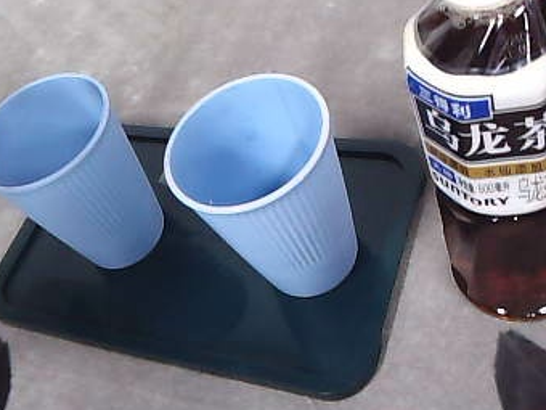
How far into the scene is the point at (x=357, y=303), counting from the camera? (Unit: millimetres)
Somewhere near 396 mm.

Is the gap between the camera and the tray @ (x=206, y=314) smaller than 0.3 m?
No

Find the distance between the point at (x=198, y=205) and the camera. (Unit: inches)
Depth: 13.0 in.

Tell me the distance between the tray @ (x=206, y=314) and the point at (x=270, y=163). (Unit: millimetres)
Close to 97 mm.

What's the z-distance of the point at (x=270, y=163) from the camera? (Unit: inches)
It's roughly 15.8 in from the lens.

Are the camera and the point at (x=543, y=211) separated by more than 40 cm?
No

